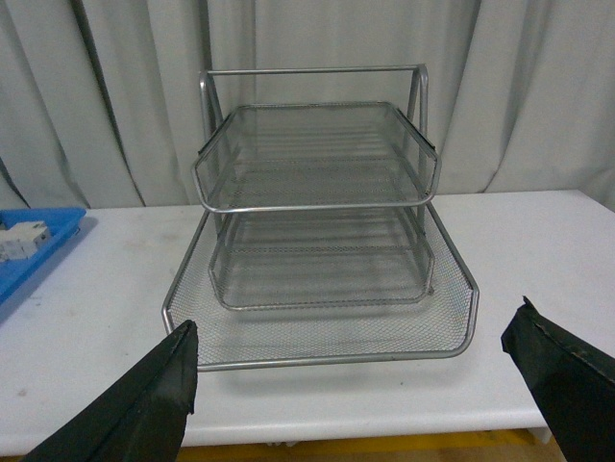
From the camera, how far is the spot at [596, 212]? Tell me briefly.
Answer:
Approximately 686 millimeters.
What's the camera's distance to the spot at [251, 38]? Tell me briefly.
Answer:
Roughly 593 millimeters.
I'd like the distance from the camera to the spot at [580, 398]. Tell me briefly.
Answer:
I'd estimate 77 millimeters.
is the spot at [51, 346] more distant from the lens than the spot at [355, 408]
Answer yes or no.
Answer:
yes
